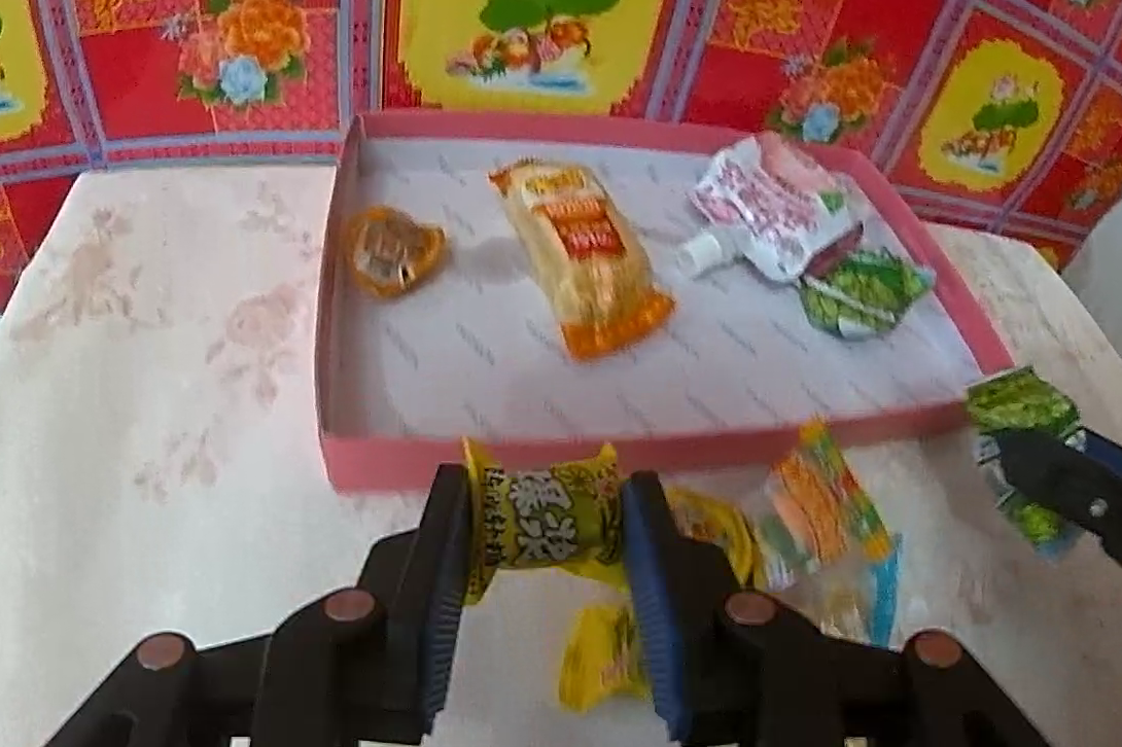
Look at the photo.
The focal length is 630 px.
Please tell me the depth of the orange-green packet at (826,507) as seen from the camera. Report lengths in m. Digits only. 0.160
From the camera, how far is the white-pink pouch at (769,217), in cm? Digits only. 26.6
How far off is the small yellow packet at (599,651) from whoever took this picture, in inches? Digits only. 5.9
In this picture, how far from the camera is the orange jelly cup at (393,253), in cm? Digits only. 22.5
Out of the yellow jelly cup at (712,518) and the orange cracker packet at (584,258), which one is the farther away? orange cracker packet
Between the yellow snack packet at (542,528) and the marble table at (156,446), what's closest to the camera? yellow snack packet
